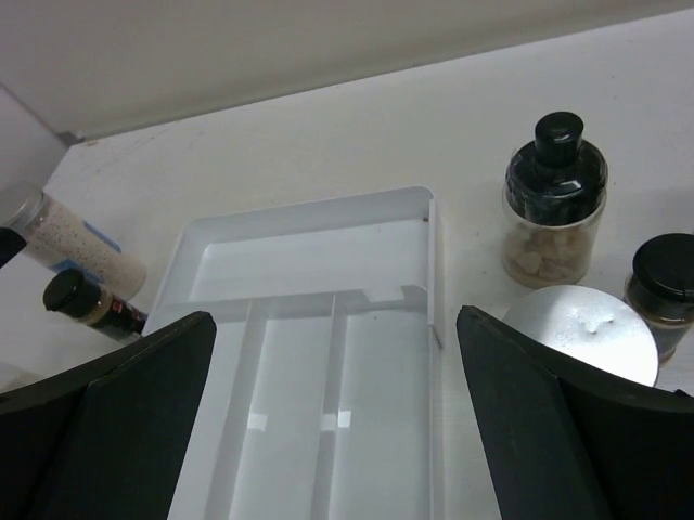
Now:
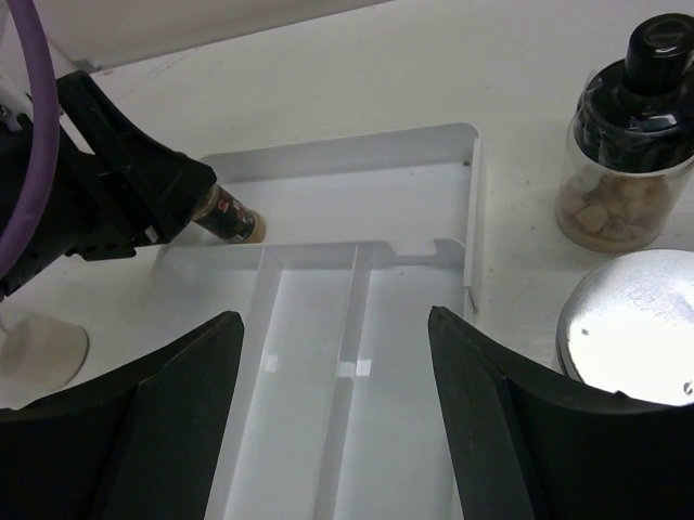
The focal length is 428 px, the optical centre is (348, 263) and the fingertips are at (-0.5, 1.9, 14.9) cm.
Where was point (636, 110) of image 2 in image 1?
[549, 179]
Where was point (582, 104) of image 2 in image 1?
[509, 174]
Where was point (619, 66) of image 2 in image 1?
[532, 146]
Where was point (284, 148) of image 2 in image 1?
[264, 212]
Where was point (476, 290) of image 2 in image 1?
[440, 328]
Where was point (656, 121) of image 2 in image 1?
[565, 187]
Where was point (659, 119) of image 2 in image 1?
[568, 185]
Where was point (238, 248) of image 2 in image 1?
[226, 302]
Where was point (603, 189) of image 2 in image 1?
[535, 238]
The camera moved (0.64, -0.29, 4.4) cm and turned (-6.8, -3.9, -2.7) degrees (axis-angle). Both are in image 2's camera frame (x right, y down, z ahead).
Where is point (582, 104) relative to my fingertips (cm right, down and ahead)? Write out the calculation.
In image 1: (509, 174)
Lens distortion: small, but there's too little parallax to triangulate reliably
Depth by eye ≈ 21.4 cm
Right of the camera ≈ 11.9 cm
Down from the camera ≈ -8.1 cm
From the fingertips = (right, down, depth) − fingertips = (11.9, -8.1, 21.4) − (-0.5, 1.9, 14.9) = (12.4, -10.0, 6.5) cm
Would closing now pinch that exact spot? no
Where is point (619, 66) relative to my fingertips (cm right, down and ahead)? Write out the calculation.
In image 1: (532, 146)
Lens distortion: small
Without the rotation = (532, 146) rotated by (6.8, 3.9, 2.7) degrees = (583, 95)
Parallax in x = 583 − 619 = -36 px
Pixels from centre = 583 − 348 = 235 px
Depth = (focal length × move right − pixels from centre × move ahead) ÷ parallax = (428 × 0.64 − 235 × 4.4) ÷ (-36) = (273.92 − 1034) ÷ (-36) = -760.08 ÷ (-36) = 21.1 cm
Right of the camera ≈ 13.6 cm
Down from the camera ≈ -9.8 cm
From the fingertips = (right, down, depth) − fingertips = (13.6, -9.8, 21.1) − (-0.5, 1.9, 14.9) = (14.1, -11.7, 6.2) cm
Would closing now pinch that exact spot? no
